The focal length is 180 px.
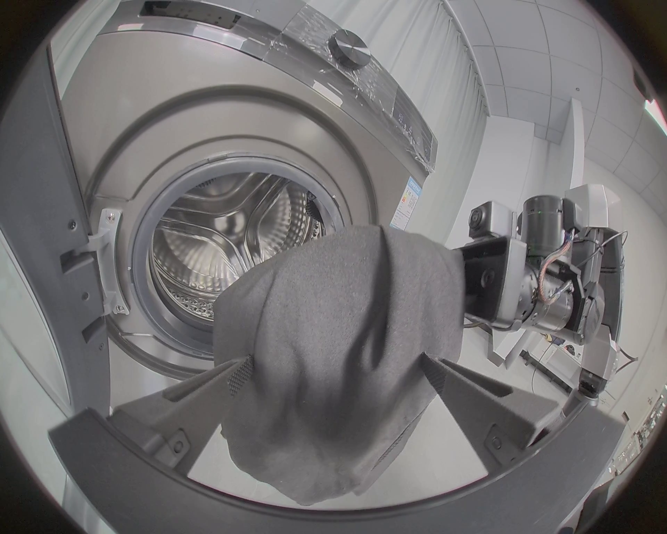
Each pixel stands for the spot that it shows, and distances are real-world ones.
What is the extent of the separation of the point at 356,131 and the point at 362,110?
1.26 inches

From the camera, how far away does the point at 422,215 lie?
4.806 feet

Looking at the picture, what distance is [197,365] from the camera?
0.769 feet

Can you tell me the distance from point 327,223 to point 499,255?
0.238 meters

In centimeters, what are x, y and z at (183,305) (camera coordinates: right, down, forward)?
(-26.5, 6.9, 25.8)

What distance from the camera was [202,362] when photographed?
238 mm

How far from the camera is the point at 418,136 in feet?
0.917

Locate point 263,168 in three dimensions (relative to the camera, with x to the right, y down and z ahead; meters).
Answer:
(-0.079, -0.111, 0.181)

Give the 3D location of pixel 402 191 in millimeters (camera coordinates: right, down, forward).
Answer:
(138, -151, 330)

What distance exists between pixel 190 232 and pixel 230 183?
0.536 feet

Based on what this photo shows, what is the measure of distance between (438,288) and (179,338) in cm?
32.5

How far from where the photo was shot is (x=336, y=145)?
21.8 cm

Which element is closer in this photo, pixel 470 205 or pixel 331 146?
pixel 331 146

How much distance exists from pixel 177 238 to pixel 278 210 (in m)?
0.293

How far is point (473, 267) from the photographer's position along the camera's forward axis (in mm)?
102

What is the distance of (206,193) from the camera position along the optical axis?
369mm

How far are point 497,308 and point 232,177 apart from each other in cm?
52.8

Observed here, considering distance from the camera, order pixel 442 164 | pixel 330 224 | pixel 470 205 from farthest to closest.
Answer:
1. pixel 470 205
2. pixel 442 164
3. pixel 330 224

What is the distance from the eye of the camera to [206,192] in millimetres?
368

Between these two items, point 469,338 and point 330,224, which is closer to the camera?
point 330,224

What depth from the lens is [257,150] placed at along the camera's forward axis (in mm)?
171

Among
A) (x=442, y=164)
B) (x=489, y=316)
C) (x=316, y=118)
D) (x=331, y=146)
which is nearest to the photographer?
(x=489, y=316)

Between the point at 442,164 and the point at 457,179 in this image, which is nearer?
the point at 442,164
